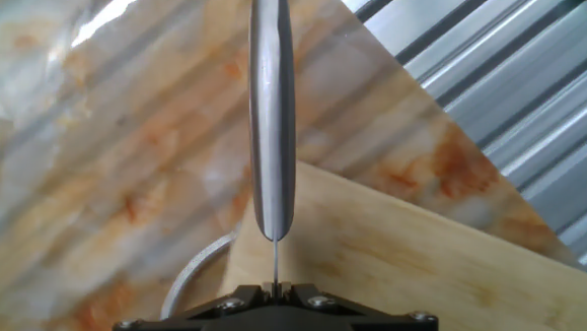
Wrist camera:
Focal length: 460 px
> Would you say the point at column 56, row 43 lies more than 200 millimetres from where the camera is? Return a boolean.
true
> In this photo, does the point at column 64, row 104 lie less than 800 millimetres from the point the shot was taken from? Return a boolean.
true
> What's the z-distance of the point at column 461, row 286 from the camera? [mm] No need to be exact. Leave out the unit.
291
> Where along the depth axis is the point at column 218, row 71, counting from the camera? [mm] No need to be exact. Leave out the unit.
310
